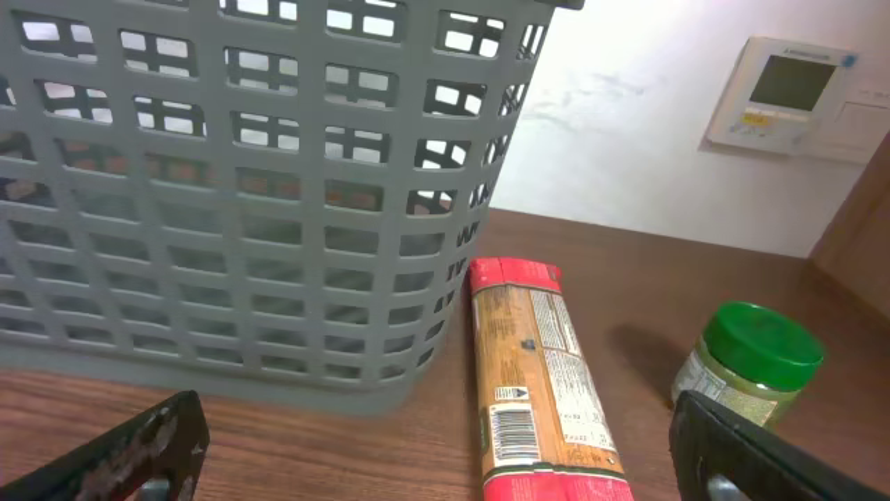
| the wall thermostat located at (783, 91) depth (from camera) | 0.533 metres |
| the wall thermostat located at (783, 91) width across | 0.139 metres |
